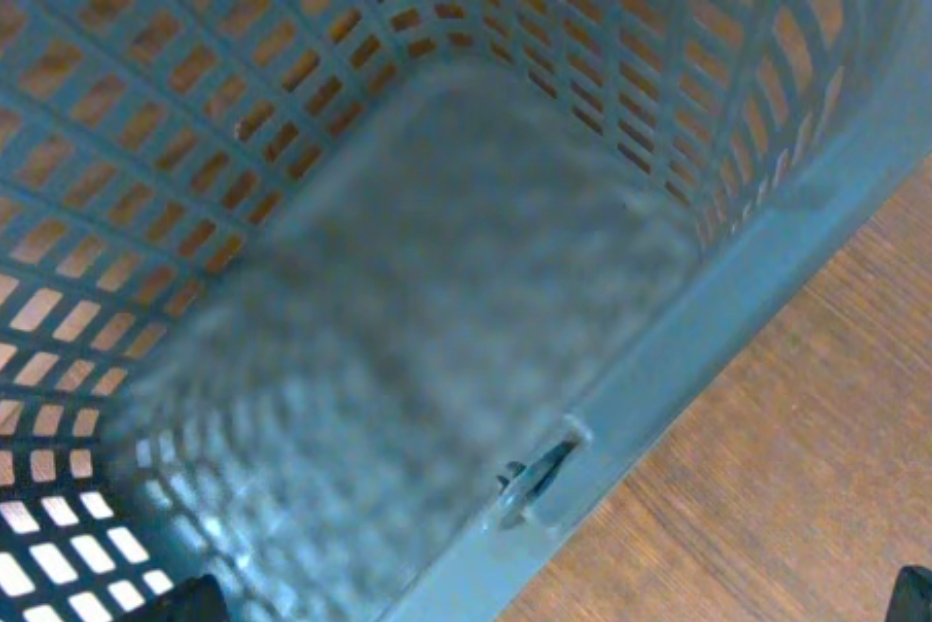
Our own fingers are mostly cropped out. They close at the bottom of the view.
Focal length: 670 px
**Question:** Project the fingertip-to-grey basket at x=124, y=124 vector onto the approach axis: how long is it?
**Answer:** 0.240 m

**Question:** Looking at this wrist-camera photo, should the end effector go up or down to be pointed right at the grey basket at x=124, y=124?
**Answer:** up

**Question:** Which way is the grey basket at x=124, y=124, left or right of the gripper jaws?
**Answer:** left

